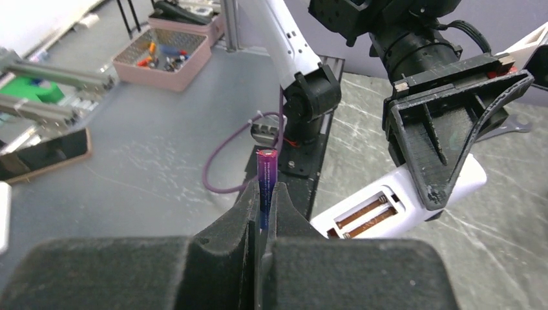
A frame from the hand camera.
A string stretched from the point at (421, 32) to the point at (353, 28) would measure 6.8 cm.
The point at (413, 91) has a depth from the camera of 22.3 cm.
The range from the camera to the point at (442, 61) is 23.5 cm.
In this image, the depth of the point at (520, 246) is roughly 42.8 cm.
